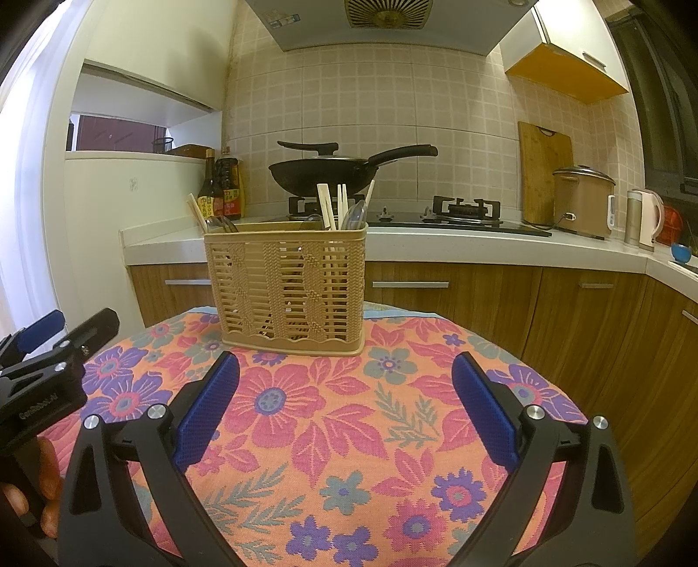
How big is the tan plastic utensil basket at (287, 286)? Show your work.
True span ≈ 16.3 cm
Opposite edges: (283, 352), (285, 222)
Span in the image = √((285 − 283)² + (352 − 222)²) = 130 px
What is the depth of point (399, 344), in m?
0.326
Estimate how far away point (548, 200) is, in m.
0.876
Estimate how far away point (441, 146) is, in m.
0.915
